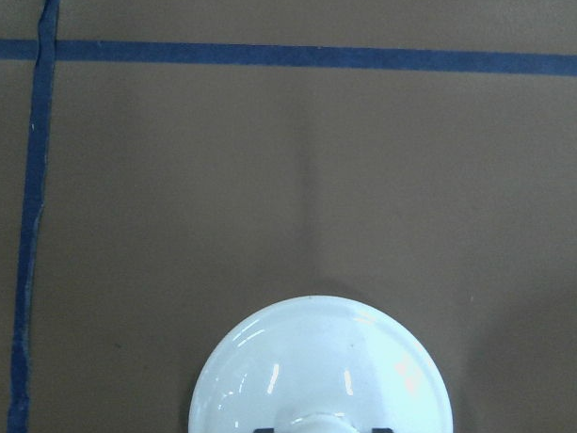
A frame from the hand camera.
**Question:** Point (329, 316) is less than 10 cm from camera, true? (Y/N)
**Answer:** N

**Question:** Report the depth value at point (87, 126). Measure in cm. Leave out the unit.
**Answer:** 20.4

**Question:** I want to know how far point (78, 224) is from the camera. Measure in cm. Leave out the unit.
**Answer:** 20.1

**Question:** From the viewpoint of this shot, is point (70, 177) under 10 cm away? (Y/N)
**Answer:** N

